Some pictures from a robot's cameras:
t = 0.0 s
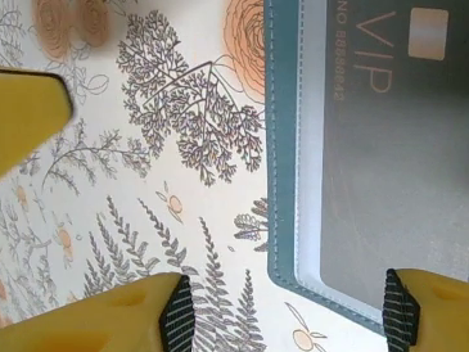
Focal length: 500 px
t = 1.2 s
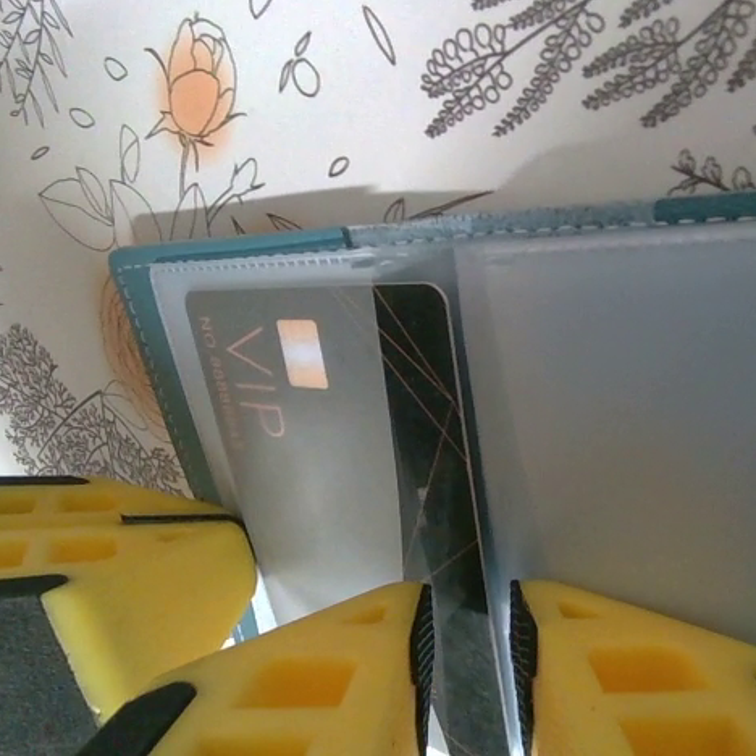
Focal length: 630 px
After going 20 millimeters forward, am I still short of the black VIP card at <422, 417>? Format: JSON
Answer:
{"answer": false}
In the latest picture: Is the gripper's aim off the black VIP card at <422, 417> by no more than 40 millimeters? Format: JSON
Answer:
{"answer": true}
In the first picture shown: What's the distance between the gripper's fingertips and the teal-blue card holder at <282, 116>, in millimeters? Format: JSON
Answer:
{"answer_mm": 59}
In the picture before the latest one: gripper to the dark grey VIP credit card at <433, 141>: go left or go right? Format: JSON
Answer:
{"answer": "right"}
